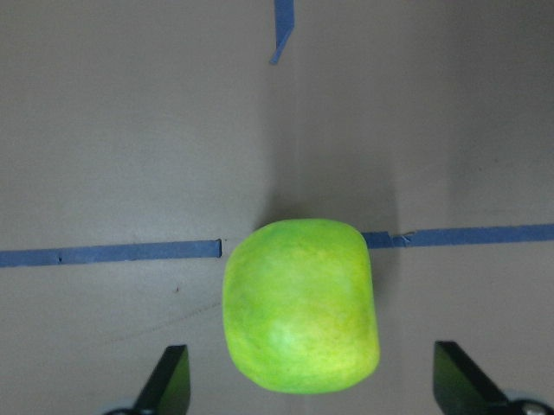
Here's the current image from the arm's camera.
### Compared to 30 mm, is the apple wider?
yes

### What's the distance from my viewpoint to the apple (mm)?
approx. 163 mm

